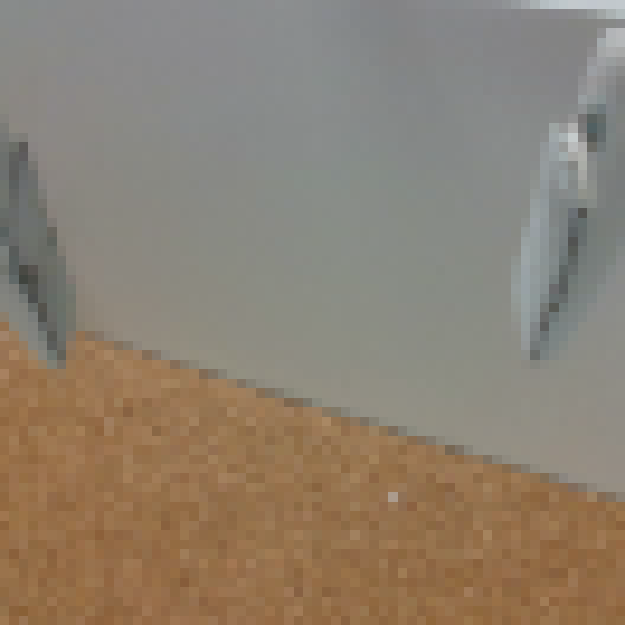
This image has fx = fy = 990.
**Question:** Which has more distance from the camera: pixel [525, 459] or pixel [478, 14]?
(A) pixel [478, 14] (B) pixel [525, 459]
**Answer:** (B) pixel [525, 459]

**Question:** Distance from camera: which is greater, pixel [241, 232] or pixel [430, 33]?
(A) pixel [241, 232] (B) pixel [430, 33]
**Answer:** (A) pixel [241, 232]

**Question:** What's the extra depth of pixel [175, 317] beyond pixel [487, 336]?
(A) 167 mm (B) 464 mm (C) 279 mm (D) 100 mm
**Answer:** (D) 100 mm

